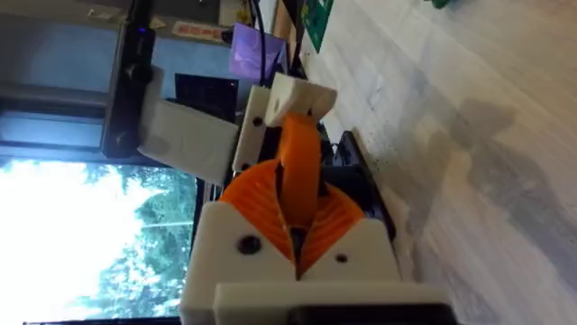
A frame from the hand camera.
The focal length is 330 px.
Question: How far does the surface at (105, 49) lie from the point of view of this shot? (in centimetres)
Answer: 305.2 centimetres.

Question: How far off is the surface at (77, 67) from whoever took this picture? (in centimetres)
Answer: 311.4 centimetres.

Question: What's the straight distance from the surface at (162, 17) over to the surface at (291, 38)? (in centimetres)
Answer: 232.8 centimetres.

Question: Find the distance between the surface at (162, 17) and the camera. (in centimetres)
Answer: 322.5 centimetres.

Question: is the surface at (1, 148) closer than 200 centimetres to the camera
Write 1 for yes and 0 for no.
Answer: 0

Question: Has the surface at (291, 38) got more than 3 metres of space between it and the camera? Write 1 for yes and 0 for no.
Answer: 0

